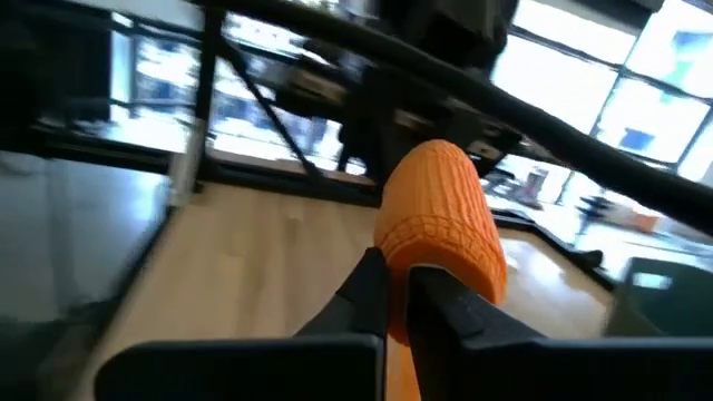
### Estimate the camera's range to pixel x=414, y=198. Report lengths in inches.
Approximately 4.2 in.

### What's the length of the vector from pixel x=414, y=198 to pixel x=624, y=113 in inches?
Approximately 187.2 in.

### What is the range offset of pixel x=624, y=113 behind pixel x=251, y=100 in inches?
Approximately 127.2 in.

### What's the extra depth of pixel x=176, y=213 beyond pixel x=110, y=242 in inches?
Approximately 3.8 in.

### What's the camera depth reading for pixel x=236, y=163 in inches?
Approximately 26.7 in.

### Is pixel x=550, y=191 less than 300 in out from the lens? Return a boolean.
True

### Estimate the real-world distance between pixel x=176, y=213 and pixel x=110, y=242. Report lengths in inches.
Approximately 4.1 in.

